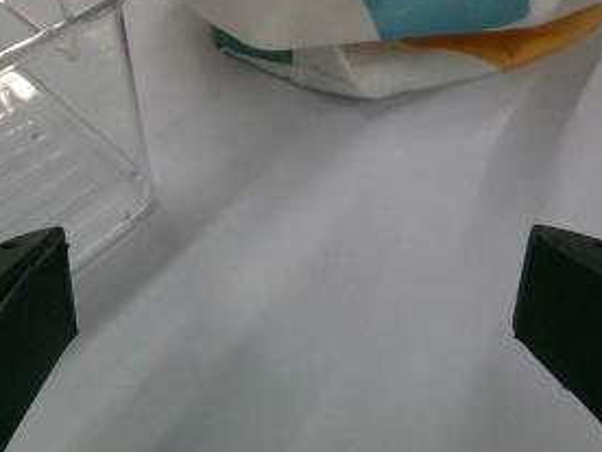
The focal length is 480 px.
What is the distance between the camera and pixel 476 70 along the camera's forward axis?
0.704 feet

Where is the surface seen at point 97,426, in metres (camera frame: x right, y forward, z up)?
(-0.054, 0.120, -0.053)

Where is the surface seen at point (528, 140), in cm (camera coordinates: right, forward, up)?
(9.2, 20.4, 3.5)

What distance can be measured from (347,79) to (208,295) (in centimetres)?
9.6

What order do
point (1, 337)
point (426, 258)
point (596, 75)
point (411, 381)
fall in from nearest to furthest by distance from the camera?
point (1, 337) → point (411, 381) → point (426, 258) → point (596, 75)

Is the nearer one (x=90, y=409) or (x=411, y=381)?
(x=90, y=409)

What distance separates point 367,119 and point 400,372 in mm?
102

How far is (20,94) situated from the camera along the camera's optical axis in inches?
6.89

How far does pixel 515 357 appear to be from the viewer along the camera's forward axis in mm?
152

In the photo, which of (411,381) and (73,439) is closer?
(73,439)

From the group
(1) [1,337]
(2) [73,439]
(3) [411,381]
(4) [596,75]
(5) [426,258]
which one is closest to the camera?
(1) [1,337]

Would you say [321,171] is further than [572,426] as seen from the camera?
Yes

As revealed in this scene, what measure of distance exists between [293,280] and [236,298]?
1.9 cm

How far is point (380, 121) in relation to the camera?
0.650 feet

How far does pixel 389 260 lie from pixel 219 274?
0.06 m

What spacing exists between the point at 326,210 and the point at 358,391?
0.06 meters

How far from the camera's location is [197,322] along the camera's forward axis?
0.14m

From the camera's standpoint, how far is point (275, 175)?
0.17m

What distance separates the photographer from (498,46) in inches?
8.44

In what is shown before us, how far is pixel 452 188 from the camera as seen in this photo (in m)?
0.18

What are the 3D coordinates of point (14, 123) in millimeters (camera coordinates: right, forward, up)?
(-109, 167, 39)

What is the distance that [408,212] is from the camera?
17.5 centimetres

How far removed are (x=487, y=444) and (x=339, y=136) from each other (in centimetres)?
11.5
